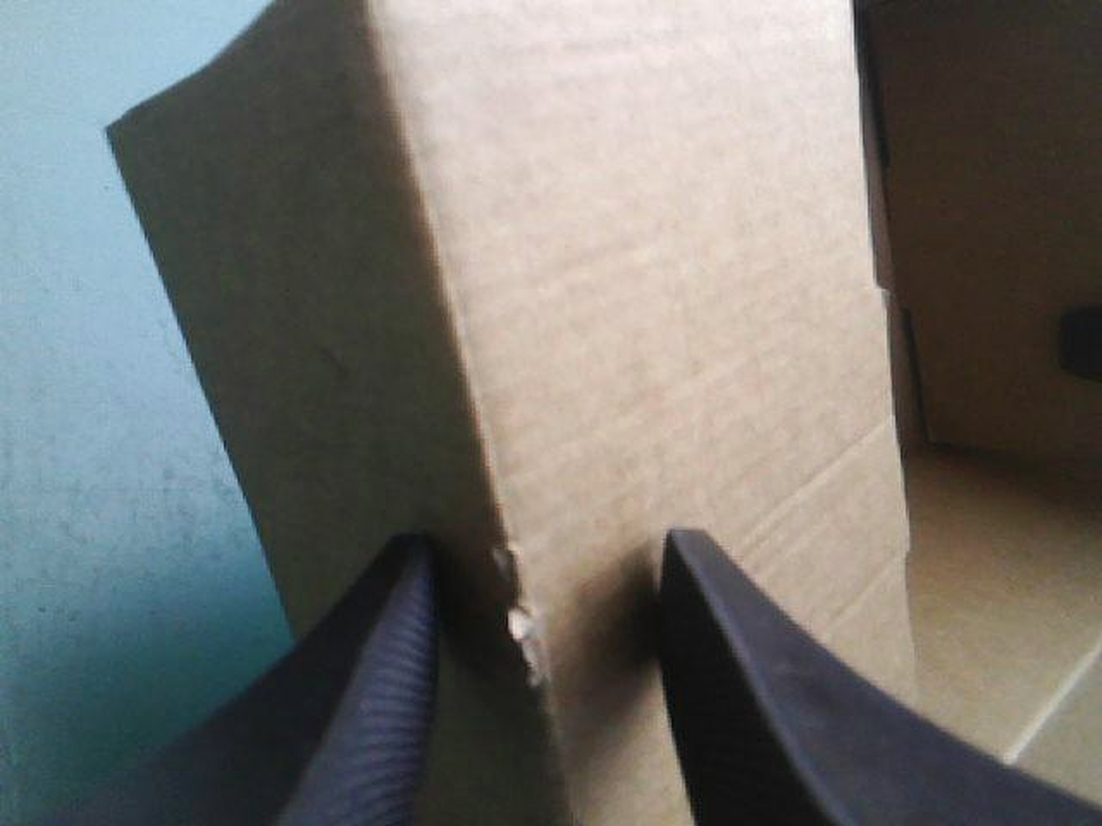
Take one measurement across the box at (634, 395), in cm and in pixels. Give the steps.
Physical size ≈ 13.6 cm
Opposite edges: (224, 439), (887, 368)
Apparent size = √((887 − 224)² + (439 − 368)²) = 667 px
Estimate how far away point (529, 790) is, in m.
0.12
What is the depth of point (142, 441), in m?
0.36
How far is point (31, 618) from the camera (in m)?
0.30
